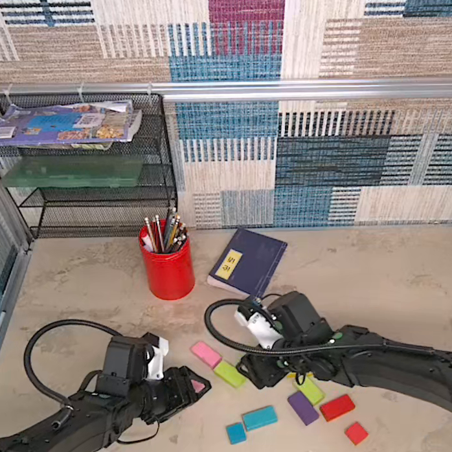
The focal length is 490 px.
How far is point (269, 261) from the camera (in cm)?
115.9
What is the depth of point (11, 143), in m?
0.800
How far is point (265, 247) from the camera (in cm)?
118.7
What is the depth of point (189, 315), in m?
1.078
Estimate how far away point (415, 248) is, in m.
1.209
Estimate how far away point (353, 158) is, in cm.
112.3
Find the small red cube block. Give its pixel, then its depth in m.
(355, 432), 0.908 m
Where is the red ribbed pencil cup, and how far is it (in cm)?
(170, 274), 108.1 cm
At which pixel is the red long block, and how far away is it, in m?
(342, 404), 0.936 m
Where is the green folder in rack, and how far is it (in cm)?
(28, 172), 101.7 cm
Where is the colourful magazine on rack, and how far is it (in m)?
(77, 124), 0.845 m
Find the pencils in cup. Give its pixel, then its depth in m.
(168, 234), 1.047 m
